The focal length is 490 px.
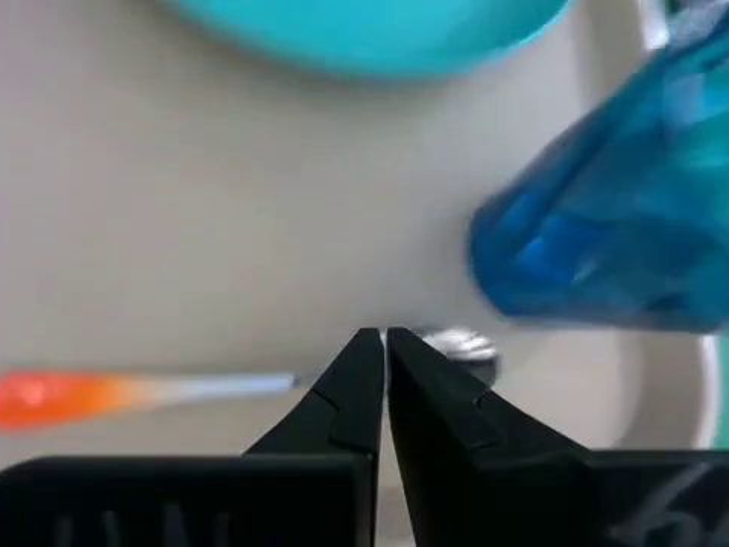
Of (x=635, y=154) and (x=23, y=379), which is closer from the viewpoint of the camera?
(x=635, y=154)

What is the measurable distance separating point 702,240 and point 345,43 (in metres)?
0.160

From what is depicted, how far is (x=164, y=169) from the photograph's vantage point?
180mm

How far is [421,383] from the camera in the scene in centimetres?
7.9

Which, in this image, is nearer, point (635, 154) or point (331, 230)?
point (635, 154)

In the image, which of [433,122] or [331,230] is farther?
[433,122]

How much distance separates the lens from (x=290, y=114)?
7.91 inches

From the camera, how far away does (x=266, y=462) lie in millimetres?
36

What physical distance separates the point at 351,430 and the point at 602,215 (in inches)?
3.88

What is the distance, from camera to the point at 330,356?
18.6 cm

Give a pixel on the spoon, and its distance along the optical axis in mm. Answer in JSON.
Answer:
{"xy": [137, 391], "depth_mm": 162}

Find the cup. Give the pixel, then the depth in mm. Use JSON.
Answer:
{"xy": [667, 228], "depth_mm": 112}

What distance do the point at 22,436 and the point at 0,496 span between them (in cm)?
14.7

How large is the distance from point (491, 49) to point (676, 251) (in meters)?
0.137

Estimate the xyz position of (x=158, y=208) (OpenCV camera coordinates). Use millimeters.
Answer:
(-75, -23, 177)

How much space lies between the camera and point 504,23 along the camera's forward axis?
0.226m

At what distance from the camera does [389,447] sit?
7.32 inches

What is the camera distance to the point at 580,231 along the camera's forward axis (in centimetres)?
14.0

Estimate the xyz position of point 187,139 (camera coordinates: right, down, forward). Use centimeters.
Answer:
(-6.7, -5.1, 18.5)
